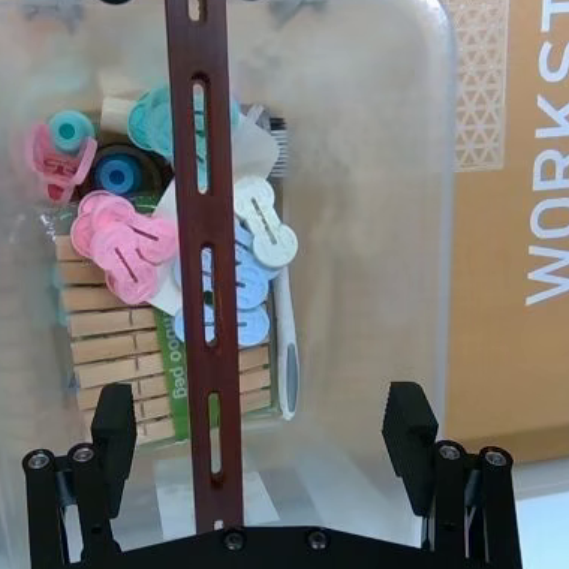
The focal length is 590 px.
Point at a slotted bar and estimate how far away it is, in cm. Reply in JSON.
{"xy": [195, 41], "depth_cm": 17.2}
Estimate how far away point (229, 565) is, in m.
0.12
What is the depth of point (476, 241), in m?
0.39
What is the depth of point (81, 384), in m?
0.34
